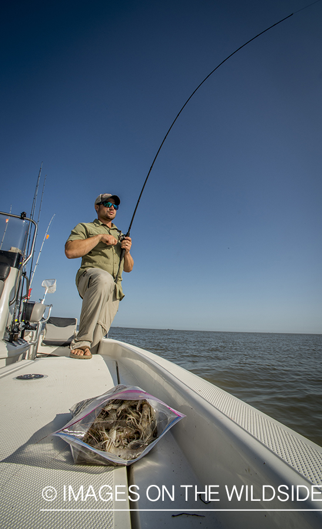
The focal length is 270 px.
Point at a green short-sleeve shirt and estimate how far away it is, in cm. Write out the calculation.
Position in the image: (100, 251)
Edges: (86, 222), (122, 298)
Apparent size = sqrt((122 - 86)^2 + (298 - 222)^2) = 84 px
Real size ≈ 83.1 cm
Depth = focal length * real size / apparent size = 270 * 83.1 / 84 = 267.1 cm
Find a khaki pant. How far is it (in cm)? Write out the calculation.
Position in the image: (95, 308)
Edges: (91, 353), (100, 269)
Apparent size = sqrt((100 - 91)^2 + (353 - 269)^2) = 84 px
Real size ≈ 76.7 cm
Depth = focal length * real size / apparent size = 270 * 76.7 / 84 = 246.5 cm
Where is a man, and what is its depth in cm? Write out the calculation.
Position in the image: (97, 274)
Edges: (89, 357), (106, 193)
Apparent size = sqrt((106 - 89)^2 + (357 - 193)^2) = 165 px
Real size ≈ 156.7 cm
Depth = focal length * real size / apparent size = 270 * 156.7 / 165 = 256.4 cm
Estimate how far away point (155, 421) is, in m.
1.10
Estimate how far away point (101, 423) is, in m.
1.05
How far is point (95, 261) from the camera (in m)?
2.59
